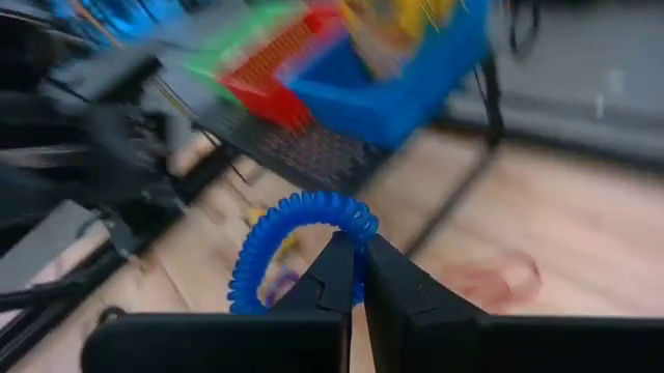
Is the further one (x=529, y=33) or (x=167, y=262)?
(x=529, y=33)

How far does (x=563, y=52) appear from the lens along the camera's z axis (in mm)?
1725

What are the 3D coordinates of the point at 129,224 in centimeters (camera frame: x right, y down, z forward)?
(-32.0, 5.7, 53.3)

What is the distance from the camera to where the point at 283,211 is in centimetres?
10.8

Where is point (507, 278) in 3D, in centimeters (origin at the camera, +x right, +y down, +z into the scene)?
(15.9, 8.0, 29.6)

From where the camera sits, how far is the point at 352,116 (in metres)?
0.249

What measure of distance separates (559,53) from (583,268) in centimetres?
192.0

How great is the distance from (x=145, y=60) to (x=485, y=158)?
853mm

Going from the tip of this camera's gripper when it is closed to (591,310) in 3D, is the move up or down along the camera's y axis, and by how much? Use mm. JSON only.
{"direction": "down", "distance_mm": 76}

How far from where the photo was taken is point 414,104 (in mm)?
244

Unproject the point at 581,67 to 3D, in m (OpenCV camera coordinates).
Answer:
(1.222, -0.585, 1.606)

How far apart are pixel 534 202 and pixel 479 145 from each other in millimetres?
103

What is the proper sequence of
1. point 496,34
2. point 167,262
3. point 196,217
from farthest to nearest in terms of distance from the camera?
point 496,34, point 196,217, point 167,262

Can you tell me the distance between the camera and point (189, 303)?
42.4 cm

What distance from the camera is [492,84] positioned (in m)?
0.336

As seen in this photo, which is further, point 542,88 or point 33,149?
point 542,88

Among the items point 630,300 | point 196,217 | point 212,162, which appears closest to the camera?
point 630,300

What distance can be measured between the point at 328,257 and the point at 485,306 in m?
0.258

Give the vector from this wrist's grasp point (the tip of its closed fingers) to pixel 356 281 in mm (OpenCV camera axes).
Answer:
(-3, 7, -16)

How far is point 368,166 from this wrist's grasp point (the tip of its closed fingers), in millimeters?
154

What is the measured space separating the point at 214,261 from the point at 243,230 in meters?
0.056

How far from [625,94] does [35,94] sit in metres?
1.903

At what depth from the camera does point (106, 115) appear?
0.673 feet

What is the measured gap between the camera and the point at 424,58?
0.230 meters

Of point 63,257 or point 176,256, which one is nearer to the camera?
point 176,256

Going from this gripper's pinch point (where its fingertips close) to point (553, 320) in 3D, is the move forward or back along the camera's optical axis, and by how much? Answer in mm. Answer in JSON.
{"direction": "back", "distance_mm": 73}

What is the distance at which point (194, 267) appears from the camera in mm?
463
